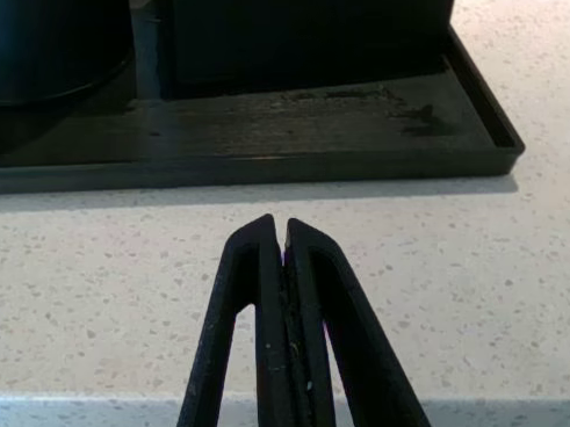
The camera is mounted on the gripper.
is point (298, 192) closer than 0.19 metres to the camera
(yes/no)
No
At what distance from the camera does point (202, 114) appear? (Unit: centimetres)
About 42.4 centimetres
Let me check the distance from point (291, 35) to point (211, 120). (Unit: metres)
About 0.070 metres
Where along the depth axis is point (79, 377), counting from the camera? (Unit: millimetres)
About 284 millimetres
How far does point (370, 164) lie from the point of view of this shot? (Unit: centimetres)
About 38.3 centimetres
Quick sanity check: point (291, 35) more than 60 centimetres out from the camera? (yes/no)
No
